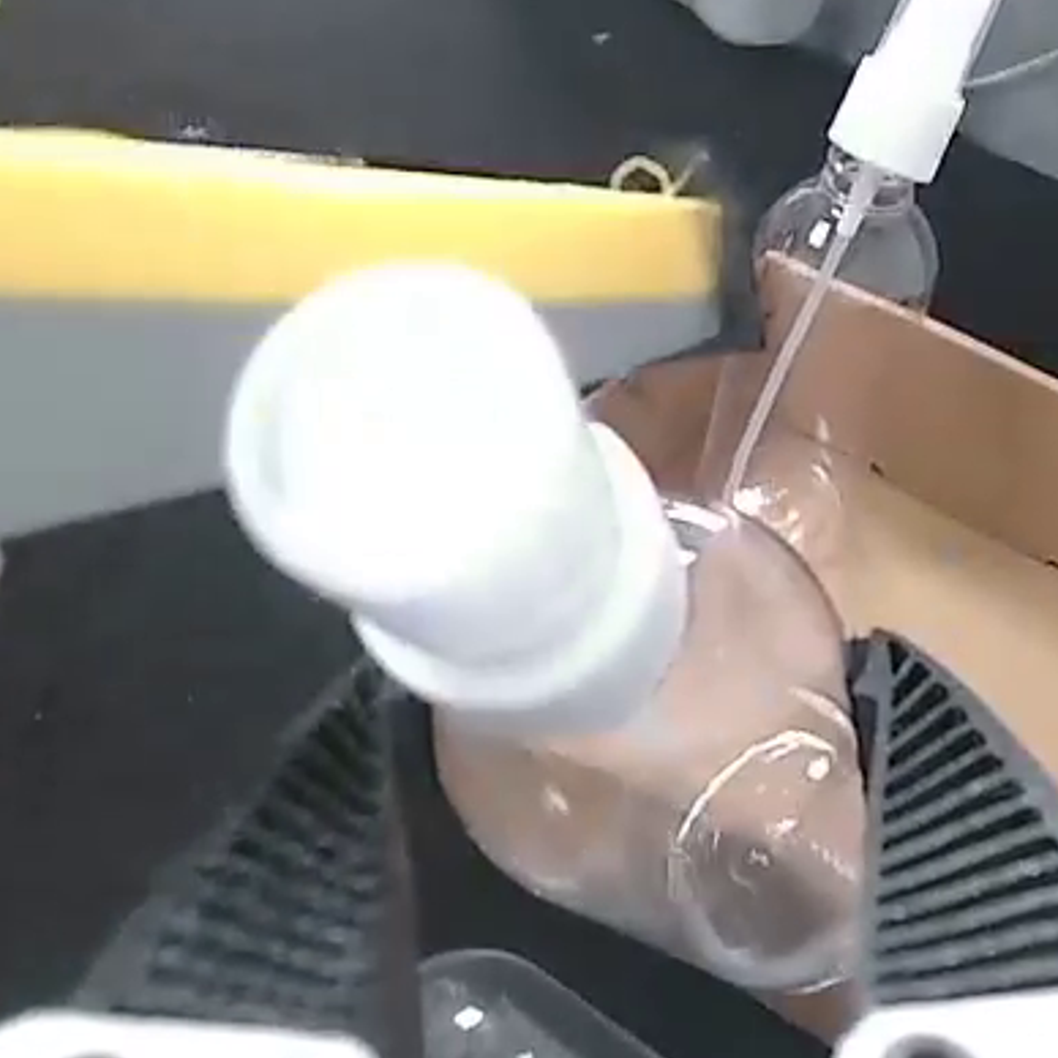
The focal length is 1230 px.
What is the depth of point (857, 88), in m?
0.24
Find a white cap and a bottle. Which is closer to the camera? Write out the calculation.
White cap: at (895, 124), depth ~ 23.7 cm
Bottle: at (623, 655), depth ~ 10.6 cm
Compare the depths: 10.6 < 23.7
Closer to the camera: bottle
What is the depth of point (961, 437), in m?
0.31
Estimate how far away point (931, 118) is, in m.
0.24
